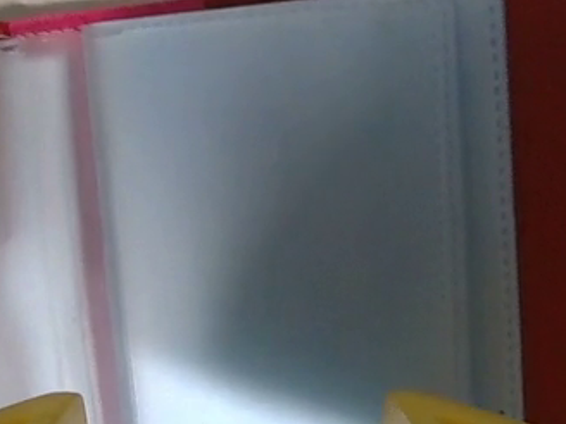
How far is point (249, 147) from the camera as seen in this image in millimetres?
104

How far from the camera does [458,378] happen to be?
0.101 m

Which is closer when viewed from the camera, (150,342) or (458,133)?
(458,133)

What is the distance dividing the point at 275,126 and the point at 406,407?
43 millimetres

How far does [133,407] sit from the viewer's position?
0.125 m

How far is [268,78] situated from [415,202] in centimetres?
2.8

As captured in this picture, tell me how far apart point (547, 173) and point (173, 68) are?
57mm

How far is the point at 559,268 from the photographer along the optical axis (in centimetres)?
9.8

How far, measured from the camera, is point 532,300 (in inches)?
3.93

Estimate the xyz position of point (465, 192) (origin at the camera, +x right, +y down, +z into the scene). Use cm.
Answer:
(2.5, -0.3, 9.6)

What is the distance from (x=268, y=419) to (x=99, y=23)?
0.073m

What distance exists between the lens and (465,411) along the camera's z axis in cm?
8.5

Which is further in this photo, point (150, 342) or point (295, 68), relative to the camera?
point (150, 342)

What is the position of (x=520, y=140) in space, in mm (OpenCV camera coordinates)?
(32, -10, 95)

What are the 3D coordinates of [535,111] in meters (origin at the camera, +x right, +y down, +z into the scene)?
(0.034, -0.014, 0.094)

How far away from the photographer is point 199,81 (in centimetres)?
10.5

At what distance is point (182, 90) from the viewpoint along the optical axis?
0.349 feet

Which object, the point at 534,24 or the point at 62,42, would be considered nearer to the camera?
the point at 534,24

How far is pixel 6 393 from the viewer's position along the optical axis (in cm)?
14.2
